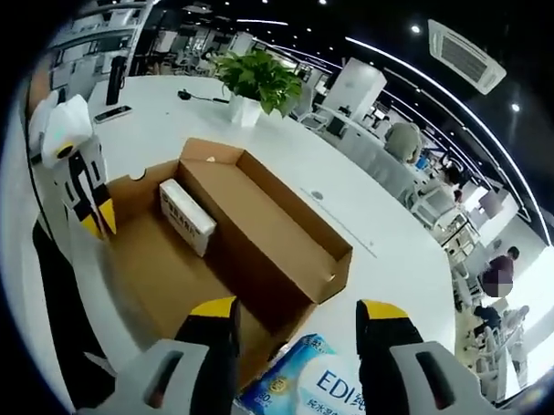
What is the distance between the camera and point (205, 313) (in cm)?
8.1

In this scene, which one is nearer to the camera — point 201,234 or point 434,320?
point 201,234

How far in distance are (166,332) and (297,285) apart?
180mm

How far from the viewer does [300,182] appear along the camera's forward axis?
573 mm

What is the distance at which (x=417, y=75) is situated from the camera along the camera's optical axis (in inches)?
112.53

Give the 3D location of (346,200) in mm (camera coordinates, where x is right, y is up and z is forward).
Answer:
(233, 26, 619)

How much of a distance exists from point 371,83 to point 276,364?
18.615ft

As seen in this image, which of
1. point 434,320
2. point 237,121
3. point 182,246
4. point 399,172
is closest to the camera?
point 182,246

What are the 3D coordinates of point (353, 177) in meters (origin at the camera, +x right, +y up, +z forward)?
(0.342, 0.138, 0.811)

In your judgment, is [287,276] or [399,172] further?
[399,172]

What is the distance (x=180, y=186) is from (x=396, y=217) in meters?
0.81

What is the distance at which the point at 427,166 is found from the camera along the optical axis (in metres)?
3.78

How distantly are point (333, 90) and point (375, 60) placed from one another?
159.6cm

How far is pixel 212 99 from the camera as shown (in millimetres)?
893

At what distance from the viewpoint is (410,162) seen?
2.27 m

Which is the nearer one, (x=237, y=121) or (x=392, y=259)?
(x=392, y=259)

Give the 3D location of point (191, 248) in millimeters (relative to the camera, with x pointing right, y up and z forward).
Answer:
(-136, -63, 278)

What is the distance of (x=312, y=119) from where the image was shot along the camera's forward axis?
2597mm

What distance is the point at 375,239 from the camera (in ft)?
1.70

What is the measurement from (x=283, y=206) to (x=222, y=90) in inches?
46.56

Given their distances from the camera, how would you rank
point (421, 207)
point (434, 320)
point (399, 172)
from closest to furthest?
1. point (434, 320)
2. point (421, 207)
3. point (399, 172)

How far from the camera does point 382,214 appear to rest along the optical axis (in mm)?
667

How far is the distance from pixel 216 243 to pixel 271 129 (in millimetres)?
706
